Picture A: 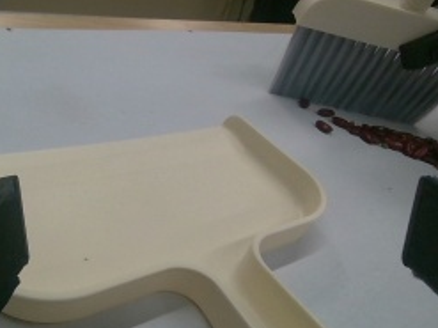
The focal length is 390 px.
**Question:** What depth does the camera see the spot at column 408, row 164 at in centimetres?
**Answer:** 31.6 cm

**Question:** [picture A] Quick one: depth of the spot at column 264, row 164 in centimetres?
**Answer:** 23.7 cm

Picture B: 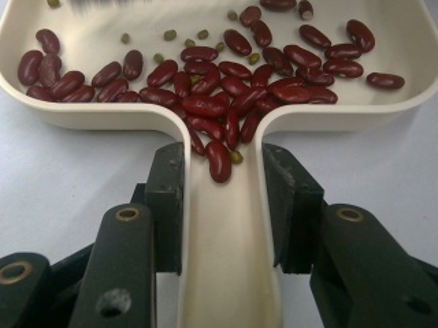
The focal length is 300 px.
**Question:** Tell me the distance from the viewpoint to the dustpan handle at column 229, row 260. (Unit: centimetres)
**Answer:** 9.1 cm

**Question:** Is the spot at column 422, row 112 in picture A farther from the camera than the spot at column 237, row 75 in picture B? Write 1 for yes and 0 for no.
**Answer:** 1

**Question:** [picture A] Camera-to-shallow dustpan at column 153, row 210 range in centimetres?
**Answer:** 18.5 cm

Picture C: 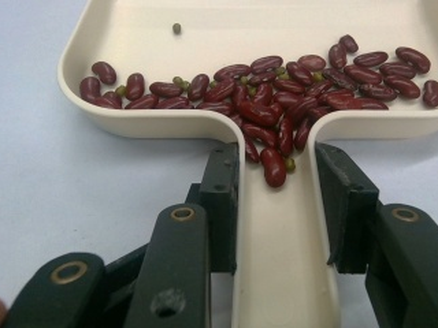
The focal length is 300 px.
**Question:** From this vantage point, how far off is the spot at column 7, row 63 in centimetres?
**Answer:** 15.9 cm

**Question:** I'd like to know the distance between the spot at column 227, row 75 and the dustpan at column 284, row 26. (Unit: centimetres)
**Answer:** 5.4 cm

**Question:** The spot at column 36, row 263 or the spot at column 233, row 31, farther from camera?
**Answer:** the spot at column 233, row 31

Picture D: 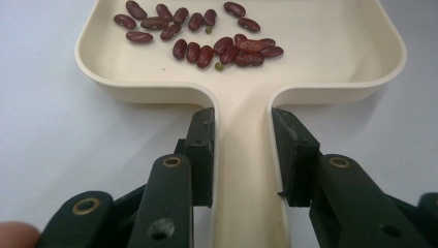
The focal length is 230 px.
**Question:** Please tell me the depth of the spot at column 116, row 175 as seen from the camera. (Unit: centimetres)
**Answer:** 11.8 cm

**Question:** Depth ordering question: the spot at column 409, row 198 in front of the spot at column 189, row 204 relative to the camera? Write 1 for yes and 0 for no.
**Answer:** 0

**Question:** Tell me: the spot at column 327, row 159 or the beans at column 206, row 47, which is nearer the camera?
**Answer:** the spot at column 327, row 159

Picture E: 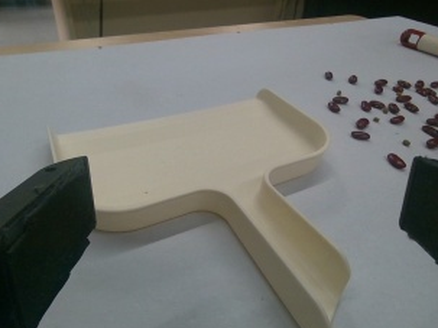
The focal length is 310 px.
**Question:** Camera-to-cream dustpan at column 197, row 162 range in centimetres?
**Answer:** 20.7 cm

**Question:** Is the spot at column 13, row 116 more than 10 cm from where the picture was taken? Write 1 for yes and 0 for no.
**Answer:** 1

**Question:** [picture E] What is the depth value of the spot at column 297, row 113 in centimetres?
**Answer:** 24.0 cm

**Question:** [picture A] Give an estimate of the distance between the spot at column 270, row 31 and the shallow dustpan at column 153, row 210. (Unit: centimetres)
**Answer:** 50.9 cm

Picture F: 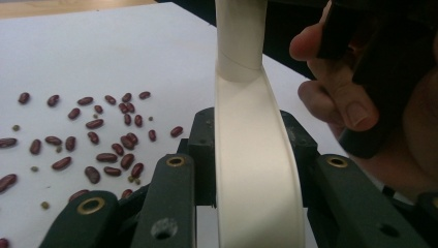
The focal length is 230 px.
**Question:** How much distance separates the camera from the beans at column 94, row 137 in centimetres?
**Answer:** 21.9 cm

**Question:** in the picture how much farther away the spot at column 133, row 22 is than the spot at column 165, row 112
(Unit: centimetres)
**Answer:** 14.7 cm

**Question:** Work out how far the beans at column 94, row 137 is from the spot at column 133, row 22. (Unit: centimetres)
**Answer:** 29.5 cm

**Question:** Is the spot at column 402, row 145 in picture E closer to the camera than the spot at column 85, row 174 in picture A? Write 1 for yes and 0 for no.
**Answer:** 0

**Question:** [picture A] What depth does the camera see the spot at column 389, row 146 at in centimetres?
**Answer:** 33.2 cm

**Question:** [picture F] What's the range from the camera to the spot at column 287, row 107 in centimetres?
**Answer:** 35.9 cm

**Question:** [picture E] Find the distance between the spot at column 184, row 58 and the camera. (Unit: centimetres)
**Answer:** 35.8 cm

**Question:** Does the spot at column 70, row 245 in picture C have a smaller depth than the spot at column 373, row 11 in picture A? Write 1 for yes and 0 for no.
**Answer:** 1

